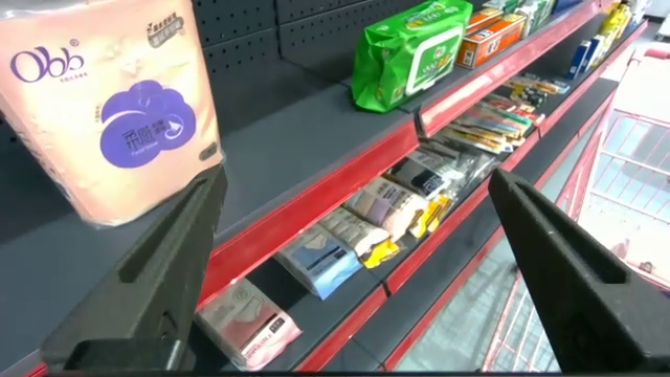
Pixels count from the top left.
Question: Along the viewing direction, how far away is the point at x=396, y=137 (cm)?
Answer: approximately 44.7 cm

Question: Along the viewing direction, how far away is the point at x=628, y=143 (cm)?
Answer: approximately 191.1 cm

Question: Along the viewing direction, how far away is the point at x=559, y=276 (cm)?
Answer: approximately 8.8 cm

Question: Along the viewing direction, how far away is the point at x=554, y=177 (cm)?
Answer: approximately 174.4 cm

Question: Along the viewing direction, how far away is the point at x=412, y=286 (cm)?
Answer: approximately 114.5 cm

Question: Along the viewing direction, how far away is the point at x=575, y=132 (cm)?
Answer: approximately 177.9 cm

